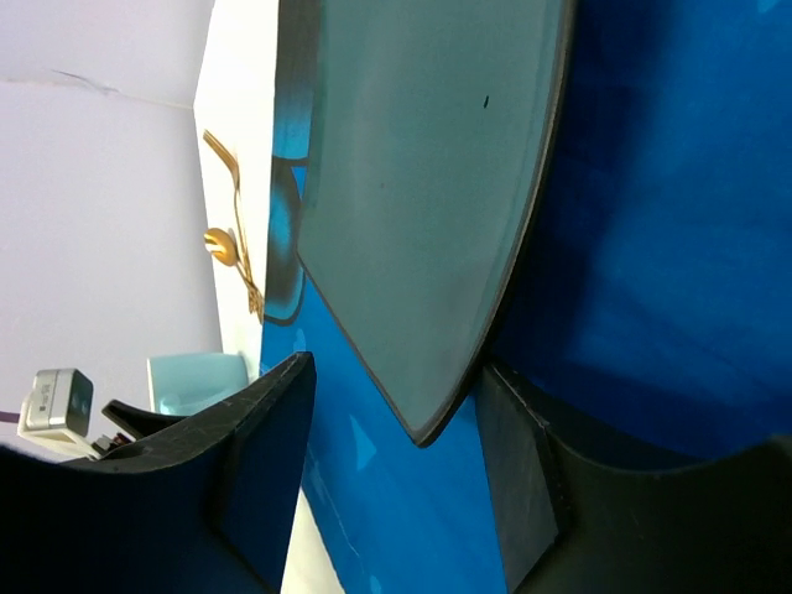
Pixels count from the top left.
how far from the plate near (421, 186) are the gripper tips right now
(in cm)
about 7 centimeters
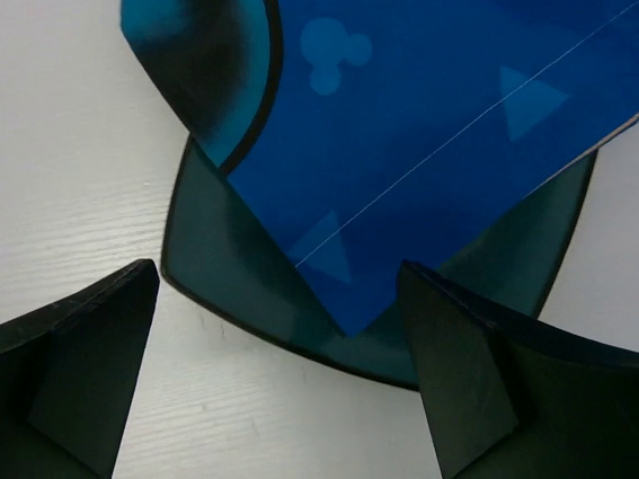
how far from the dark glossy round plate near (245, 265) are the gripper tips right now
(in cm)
about 7 centimeters
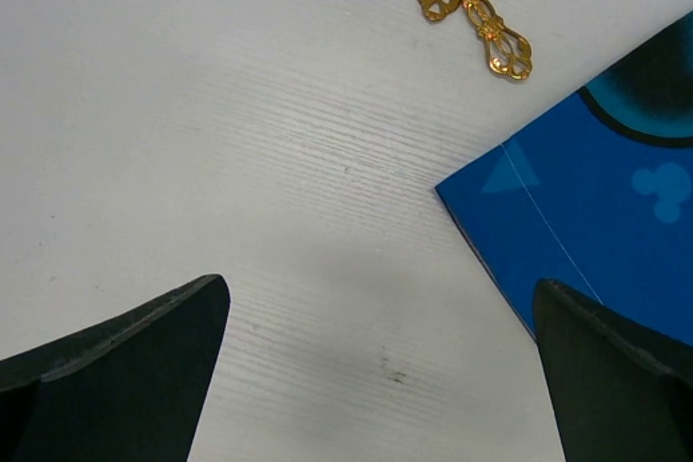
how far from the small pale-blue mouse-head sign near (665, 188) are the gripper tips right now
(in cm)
about 22 centimeters
